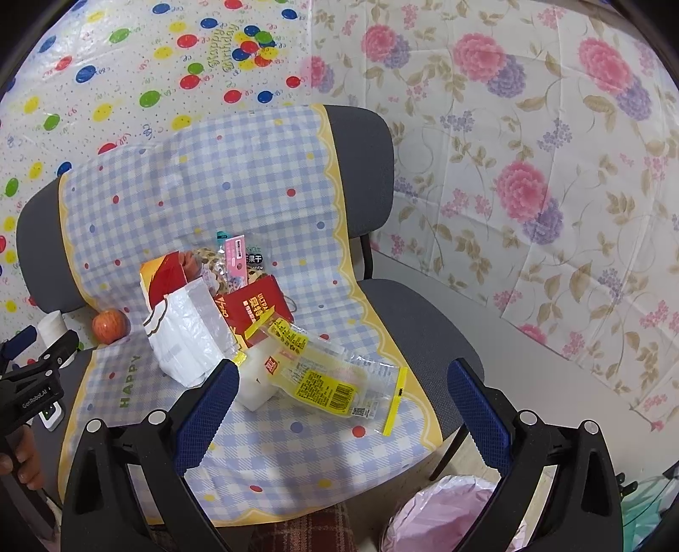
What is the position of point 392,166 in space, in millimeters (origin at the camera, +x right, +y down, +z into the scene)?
(100, -245, 476)

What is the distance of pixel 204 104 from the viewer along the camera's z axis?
18.05 inches

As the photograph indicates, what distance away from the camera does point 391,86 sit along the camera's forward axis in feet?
1.499

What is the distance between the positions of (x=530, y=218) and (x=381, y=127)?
0.336 m

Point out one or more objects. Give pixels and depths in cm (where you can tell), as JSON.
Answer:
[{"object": "red packet", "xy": [255, 306], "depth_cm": 35.5}, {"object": "pink-lined bin bag", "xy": [458, 518]}, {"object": "white plastic bag", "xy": [187, 331], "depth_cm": 29.6}, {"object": "yellow clear wrapper", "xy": [326, 377]}]

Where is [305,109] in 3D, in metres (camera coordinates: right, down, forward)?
(-0.070, -0.342, 0.408)

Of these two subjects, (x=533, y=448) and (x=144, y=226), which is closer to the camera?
(x=533, y=448)

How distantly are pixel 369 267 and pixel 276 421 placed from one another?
38.6 centimetres

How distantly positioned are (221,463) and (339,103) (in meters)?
0.803

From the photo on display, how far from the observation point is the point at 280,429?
0.270m

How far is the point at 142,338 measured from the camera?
380mm

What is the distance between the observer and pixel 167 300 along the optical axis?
290 millimetres

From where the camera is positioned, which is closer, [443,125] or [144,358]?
[144,358]

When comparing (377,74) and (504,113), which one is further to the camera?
(377,74)

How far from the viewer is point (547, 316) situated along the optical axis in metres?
0.412

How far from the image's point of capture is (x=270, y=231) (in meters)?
0.458

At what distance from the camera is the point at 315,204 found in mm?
462

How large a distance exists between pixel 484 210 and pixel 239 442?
0.556 m
